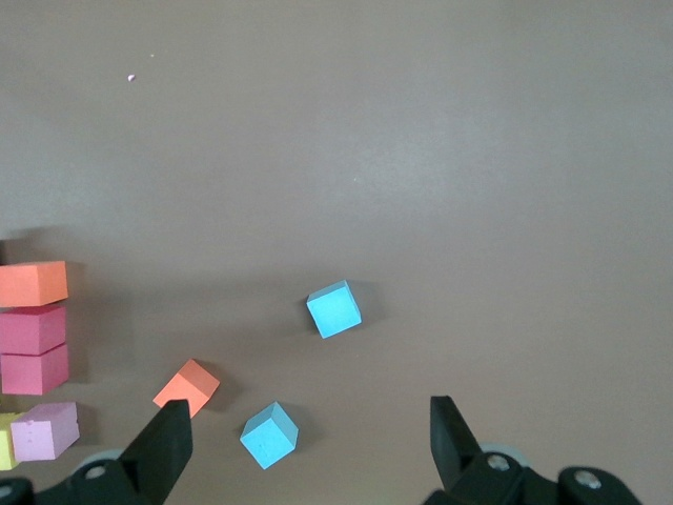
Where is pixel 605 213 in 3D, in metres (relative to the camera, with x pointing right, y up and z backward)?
(0.408, 0.063, -0.619)

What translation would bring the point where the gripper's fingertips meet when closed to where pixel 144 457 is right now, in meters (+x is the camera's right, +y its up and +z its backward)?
(-0.044, 0.003, 0.051)

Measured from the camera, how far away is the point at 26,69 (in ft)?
1.988

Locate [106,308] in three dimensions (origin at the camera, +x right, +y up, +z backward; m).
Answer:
(-0.370, -0.087, -0.644)

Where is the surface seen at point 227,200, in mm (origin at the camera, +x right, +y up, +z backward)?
(-171, 82, -624)

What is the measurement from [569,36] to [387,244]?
406 mm

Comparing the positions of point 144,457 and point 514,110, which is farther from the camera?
point 514,110

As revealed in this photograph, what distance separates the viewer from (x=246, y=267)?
63.5 cm

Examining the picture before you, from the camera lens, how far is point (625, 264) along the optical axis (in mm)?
627

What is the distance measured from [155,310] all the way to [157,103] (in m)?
0.320

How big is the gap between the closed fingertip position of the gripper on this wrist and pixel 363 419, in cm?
53.9

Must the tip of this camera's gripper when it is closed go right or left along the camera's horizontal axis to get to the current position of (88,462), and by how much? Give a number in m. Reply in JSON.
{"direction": "left", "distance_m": 0.054}

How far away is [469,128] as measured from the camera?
609 mm

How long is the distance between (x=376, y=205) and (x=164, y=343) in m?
0.402

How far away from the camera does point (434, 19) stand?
593 mm

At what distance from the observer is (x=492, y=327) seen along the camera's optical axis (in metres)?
0.640

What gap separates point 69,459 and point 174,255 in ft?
1.289

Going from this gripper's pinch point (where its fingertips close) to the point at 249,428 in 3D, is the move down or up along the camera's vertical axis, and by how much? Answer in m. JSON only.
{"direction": "down", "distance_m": 0.206}

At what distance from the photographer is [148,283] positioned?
63.9 cm

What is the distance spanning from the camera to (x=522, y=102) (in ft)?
1.981

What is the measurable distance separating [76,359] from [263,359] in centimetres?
30.5

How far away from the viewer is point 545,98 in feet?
1.978

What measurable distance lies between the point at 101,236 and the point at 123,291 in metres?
0.093

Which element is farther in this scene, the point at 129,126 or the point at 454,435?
the point at 129,126
